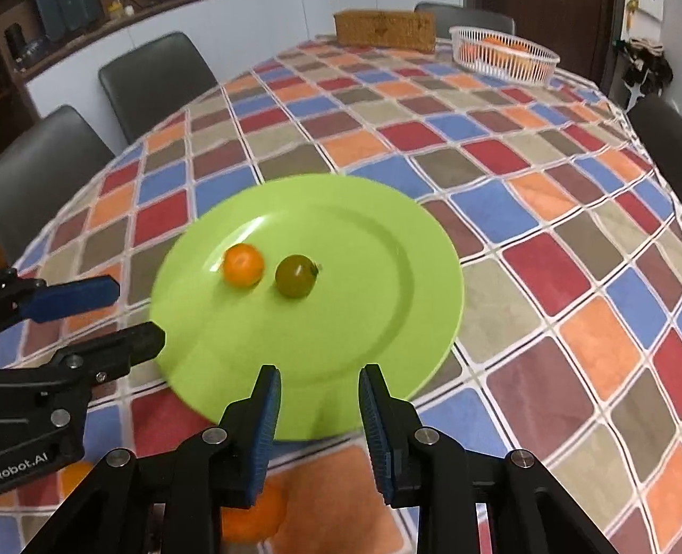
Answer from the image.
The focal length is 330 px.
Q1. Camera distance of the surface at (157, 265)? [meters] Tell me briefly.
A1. The depth is 0.259 m.

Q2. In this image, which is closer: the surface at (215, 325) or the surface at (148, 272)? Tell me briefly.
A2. The surface at (215, 325) is the nearer one.

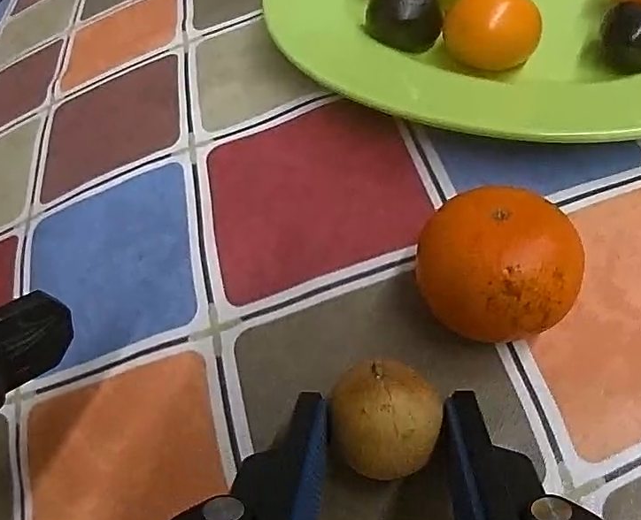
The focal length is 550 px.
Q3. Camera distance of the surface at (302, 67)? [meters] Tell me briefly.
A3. The depth is 0.178 m.

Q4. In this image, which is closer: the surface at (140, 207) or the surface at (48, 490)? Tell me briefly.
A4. The surface at (48, 490) is the nearer one.

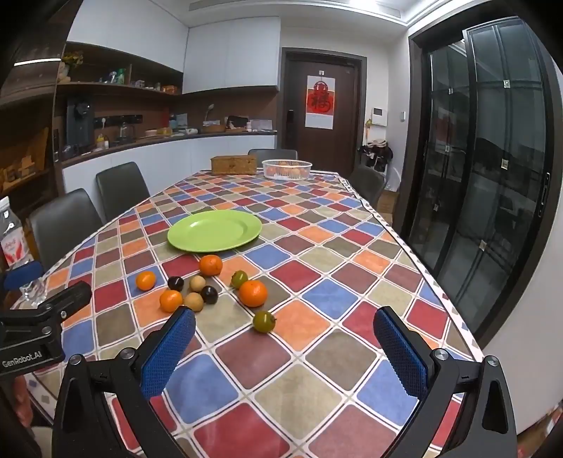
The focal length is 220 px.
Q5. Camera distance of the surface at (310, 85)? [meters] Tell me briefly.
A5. The depth is 2.046 m.

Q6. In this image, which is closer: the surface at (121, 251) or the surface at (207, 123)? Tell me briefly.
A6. The surface at (121, 251) is the nearer one.

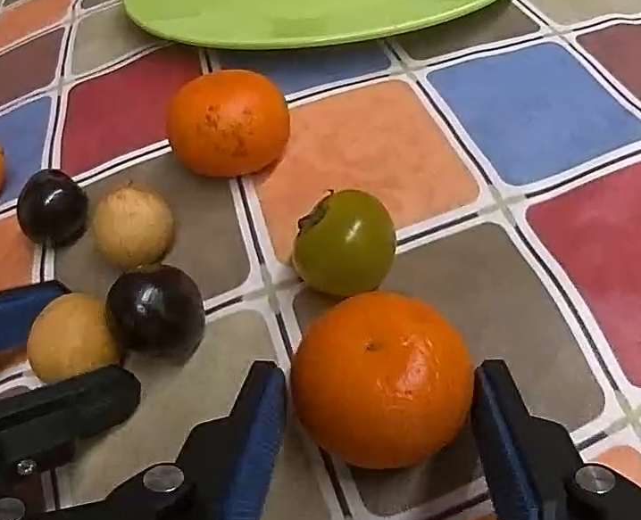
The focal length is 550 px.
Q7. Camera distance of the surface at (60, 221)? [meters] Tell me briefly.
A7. The depth is 0.168 m.

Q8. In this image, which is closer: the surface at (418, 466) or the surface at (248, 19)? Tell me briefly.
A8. The surface at (418, 466) is the nearer one.

